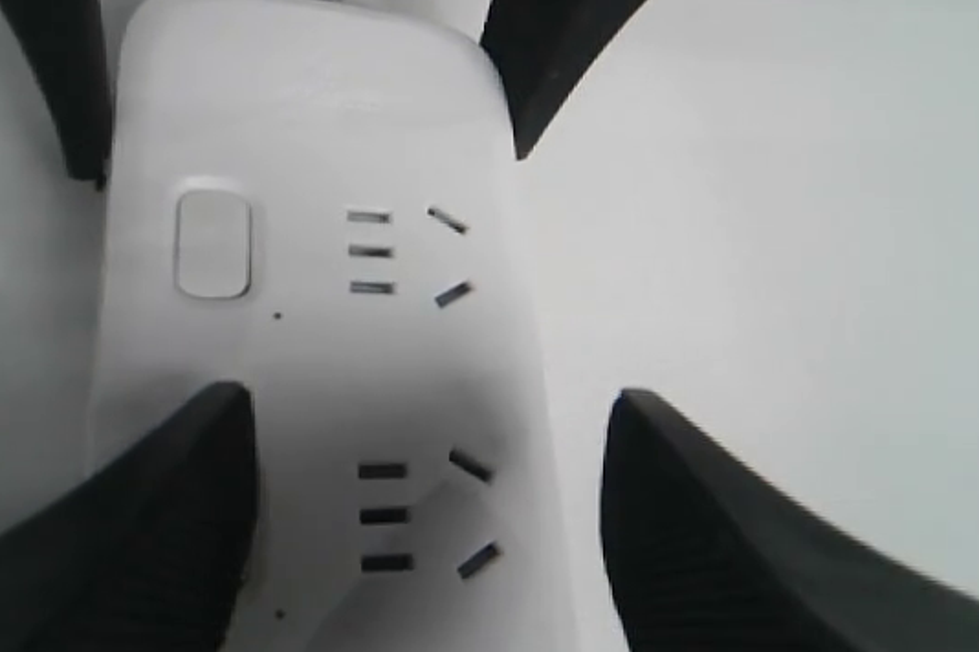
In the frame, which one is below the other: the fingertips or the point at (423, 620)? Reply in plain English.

In the frame, the point at (423, 620) is below the fingertips.

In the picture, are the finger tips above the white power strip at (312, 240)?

No.

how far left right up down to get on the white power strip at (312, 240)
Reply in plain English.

The offset is 1.7 cm to the left and 2.8 cm up.

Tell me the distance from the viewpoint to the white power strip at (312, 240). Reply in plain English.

Close to 13.2 cm.

